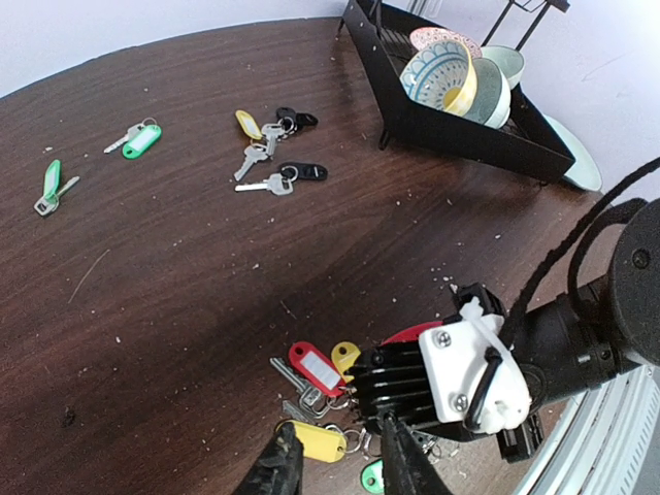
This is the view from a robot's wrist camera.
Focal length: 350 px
1. Determine where the yellow tag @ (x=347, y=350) lies with respect to the gripper's fingertips, reporting x, y, z in cm with camera axes x right, y down, z forward.
(0.4, 1.7, 16.0)
